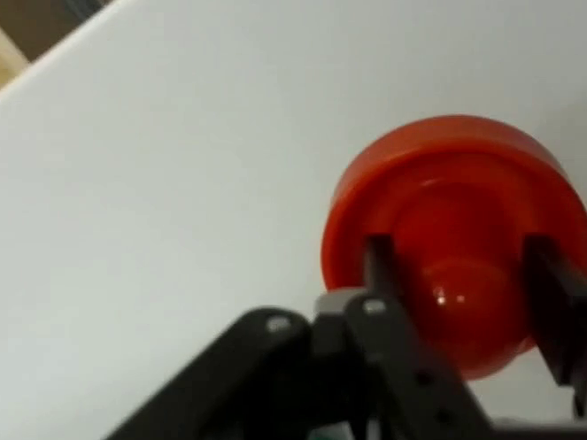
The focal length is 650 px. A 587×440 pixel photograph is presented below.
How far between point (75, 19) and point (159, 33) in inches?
7.35

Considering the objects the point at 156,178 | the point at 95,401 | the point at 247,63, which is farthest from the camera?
the point at 95,401

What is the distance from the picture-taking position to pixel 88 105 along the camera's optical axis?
0.254 m

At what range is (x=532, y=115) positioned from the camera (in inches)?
8.51

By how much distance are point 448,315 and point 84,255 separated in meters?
0.192

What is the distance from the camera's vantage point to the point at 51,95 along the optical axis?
10.04 inches

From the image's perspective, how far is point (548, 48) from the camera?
0.203 meters

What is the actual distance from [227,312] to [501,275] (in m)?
0.163

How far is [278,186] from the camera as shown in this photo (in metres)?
0.253

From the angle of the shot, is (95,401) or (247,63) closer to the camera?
(247,63)

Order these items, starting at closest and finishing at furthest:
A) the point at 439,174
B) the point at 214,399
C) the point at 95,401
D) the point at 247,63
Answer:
the point at 214,399
the point at 439,174
the point at 247,63
the point at 95,401

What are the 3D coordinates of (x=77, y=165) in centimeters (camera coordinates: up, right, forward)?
(2.2, -8.7, 26.9)

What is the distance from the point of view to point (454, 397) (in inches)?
3.62

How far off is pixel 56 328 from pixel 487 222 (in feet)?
0.773

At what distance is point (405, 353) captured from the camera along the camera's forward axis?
0.103m

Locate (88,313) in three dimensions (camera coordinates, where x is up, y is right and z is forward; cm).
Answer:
(-4.4, -9.6, 31.4)

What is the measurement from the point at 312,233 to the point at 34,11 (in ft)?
0.707

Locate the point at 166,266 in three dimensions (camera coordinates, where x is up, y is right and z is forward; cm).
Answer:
(-2.0, -5.5, 28.8)

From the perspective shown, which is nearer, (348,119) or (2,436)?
(348,119)

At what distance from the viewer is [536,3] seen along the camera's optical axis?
0.197 meters

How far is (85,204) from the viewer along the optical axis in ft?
0.916

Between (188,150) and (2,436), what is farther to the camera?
(2,436)
